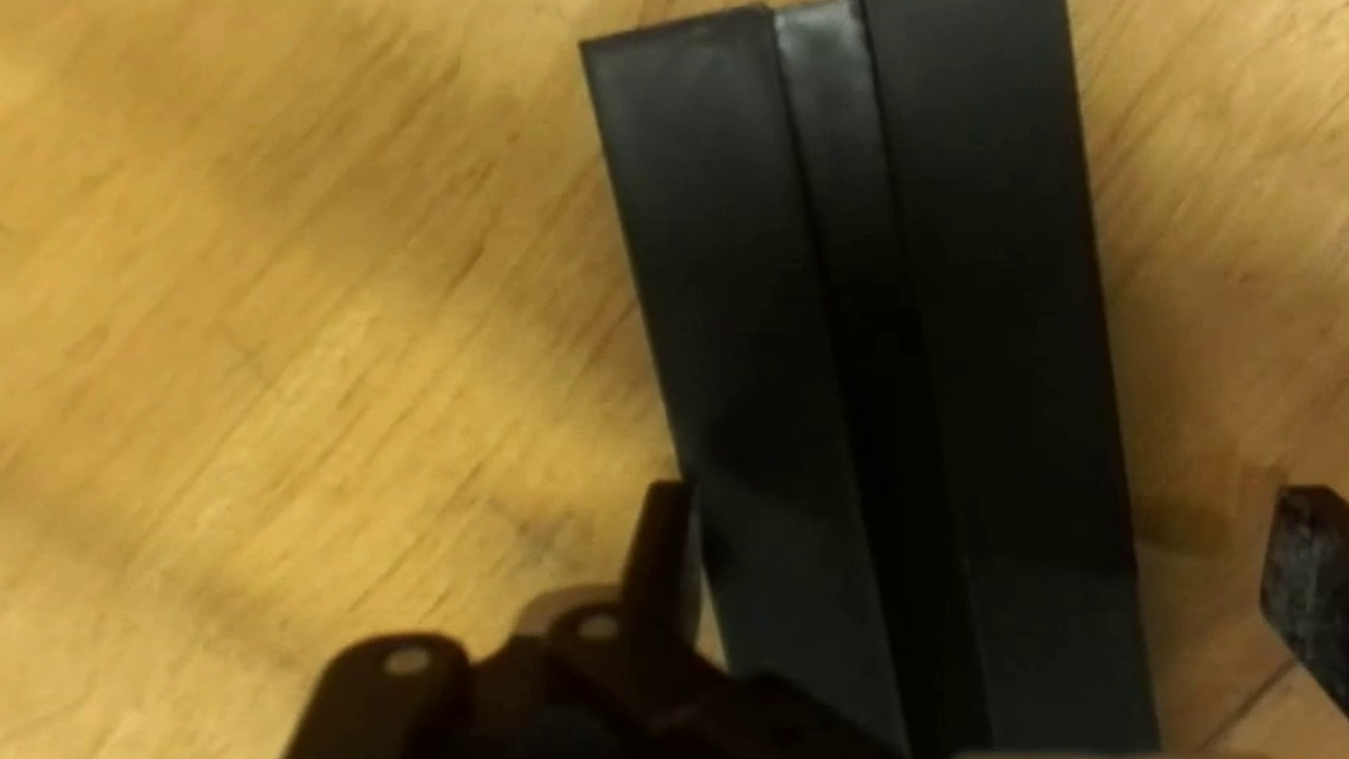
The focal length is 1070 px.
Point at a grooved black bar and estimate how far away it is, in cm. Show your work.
Location: (965, 16)
Endpoints: (931, 372), (1105, 344)
Apparent size = √((1105 − 931)² + (372 − 344)²) = 176 px
Actual size ≈ 2.5 cm
Depth = focal length × actual size / apparent size = 1070 × 2.5 / 176 = 15.2 cm
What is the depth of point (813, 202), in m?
0.147
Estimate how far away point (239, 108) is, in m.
0.158
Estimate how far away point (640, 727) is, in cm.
9.9
